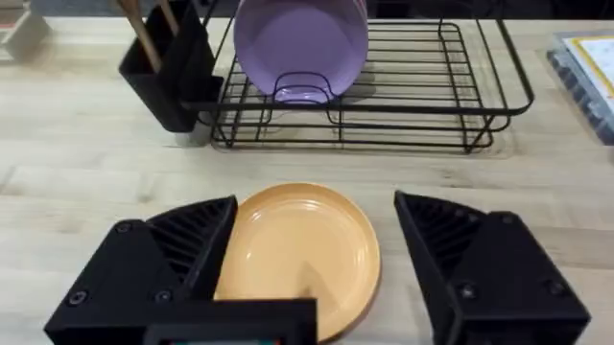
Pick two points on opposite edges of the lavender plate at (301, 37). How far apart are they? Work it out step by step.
Real span ≈ 17.3 cm
Opposite edges: (236, 51), (366, 51)
Span in pixels = 366 − 236 = 130 px
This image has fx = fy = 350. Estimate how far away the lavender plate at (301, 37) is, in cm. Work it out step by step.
Depth = focal length × real span ÷ span in pixels = 350 × 17.3 ÷ 130 = 46.6 cm
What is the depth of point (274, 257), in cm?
38.6
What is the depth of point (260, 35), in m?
0.470
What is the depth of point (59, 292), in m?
0.378
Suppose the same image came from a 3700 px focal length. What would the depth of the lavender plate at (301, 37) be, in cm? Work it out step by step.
Depth = focal length × real span ÷ span in pixels = 3700 × 17.3 ÷ 130 = 492.4 cm
